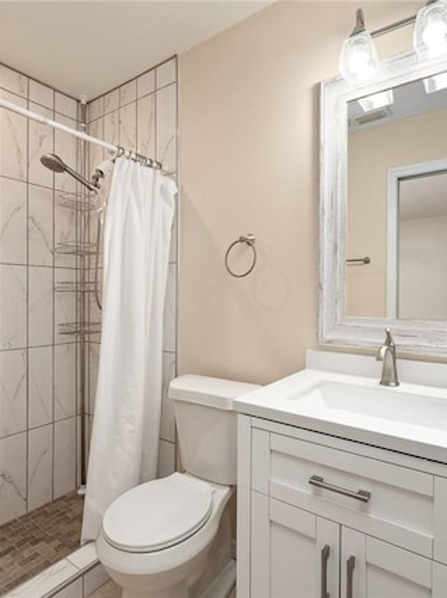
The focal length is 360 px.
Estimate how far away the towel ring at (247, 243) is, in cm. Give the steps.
Opposite edges: (241, 235), (241, 278)
Physical span ≈ 19.4 cm
Span in pixels = 278 − 235 = 43 px
Distance from the camera = focal length × physical span / span in pixels = 360 × 19.4 / 43 = 162.4 cm
